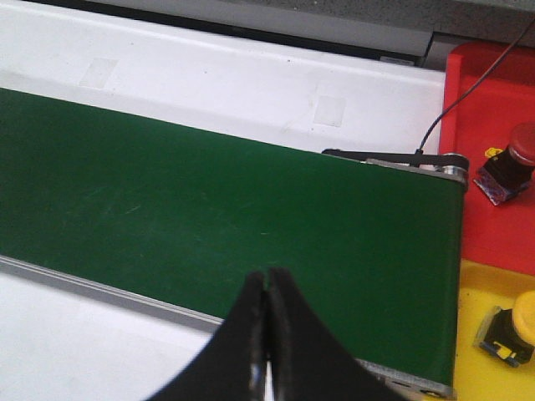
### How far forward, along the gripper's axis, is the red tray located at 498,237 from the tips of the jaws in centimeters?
approximately 23 cm

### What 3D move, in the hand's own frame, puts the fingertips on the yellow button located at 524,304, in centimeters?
right by 16 cm, then down by 9 cm, then forward by 13 cm

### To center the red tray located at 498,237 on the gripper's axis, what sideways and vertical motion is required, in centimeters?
right by 20 cm, then down by 10 cm

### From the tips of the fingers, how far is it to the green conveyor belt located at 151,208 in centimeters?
approximately 22 cm

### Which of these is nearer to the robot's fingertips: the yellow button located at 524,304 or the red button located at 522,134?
the yellow button

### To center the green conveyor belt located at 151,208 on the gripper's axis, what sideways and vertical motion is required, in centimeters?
left by 9 cm, then down by 5 cm

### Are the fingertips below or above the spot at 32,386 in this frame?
above

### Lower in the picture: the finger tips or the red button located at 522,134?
the finger tips

